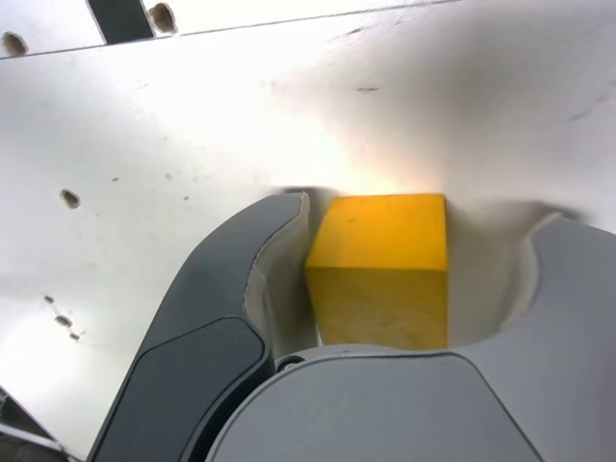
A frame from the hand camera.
Q1. what depth is the yellow cube at [380, 269] at
A1. 106 mm

Q2. what depth is the surface at [297, 177] at
A2. 138 mm

Q3. what depth is the surface at [99, 120] at
A3. 146 mm

Q4. what depth is the surface at [474, 207] at
A4. 128 mm

